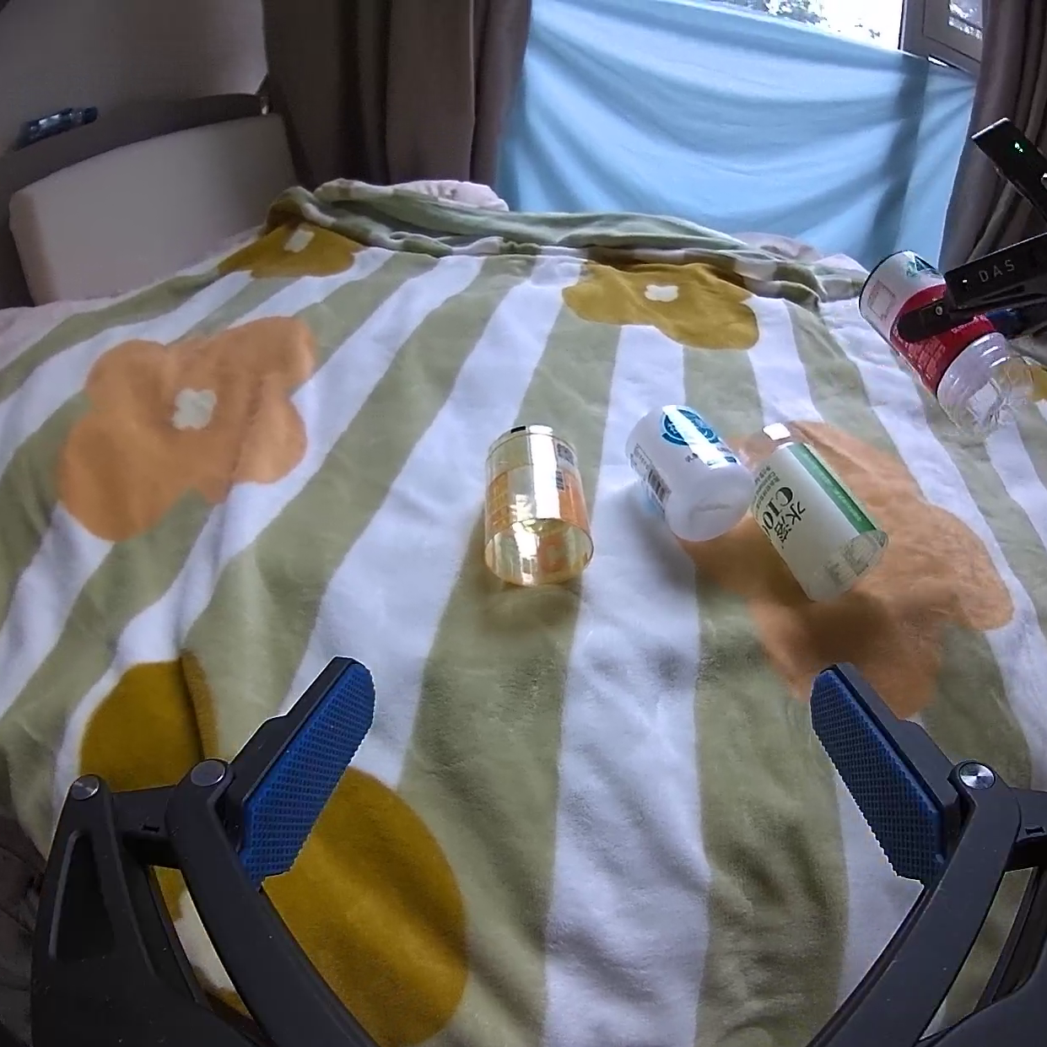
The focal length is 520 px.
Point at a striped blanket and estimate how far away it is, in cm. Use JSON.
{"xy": [592, 858], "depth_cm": 18.3}
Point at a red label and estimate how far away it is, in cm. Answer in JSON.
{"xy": [930, 359], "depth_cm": 25.6}
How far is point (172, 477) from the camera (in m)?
0.296
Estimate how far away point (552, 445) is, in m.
0.311
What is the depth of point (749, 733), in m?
0.232
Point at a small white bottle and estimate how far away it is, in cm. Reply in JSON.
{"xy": [695, 482], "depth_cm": 29.8}
